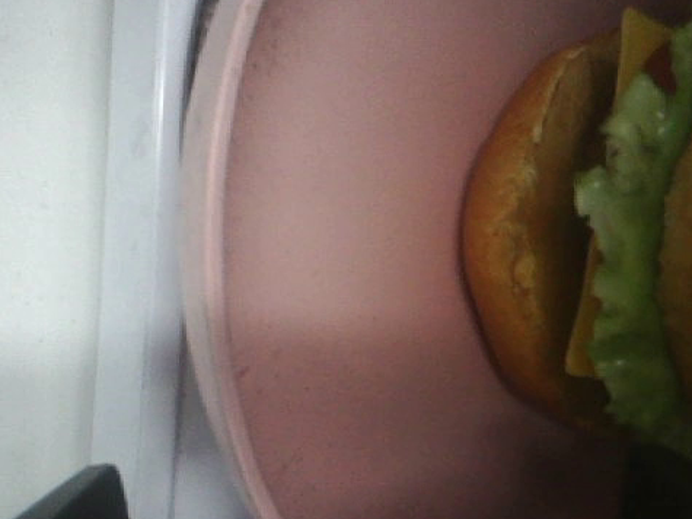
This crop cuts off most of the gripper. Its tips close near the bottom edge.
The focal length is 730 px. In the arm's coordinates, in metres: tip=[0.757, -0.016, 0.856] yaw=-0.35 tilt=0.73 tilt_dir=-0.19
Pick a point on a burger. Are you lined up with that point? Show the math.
Burger: pixel (644, 217)
Spot straight below the gripper: (256, 445)
Offset right in the picture ≈ 0.059 m
Offset up in the picture ≈ 0.044 m
Picture right, in the arm's axes = (cos(yaw), sin(yaw)) = (cos(-0.35), sin(-0.35)) = (0.939, -0.343)
Picture up, in the arm's axes = (-sin(yaw), cos(yaw)) = (0.343, 0.939)
Move = offset right · picture right + offset up · picture up = 0.059 · (0.939, -0.343) + 0.044 · (0.343, 0.939) = (0.070, 0.021) m
Goal = tip + move = (0.757, -0.016) + (0.070, 0.021) = (0.827, 0.005) m
Length of the move = √(0.070² + 0.021²) = 0.073 m
Lined up (within 0.02 m)? 0.073 ≥ 0.02, so no
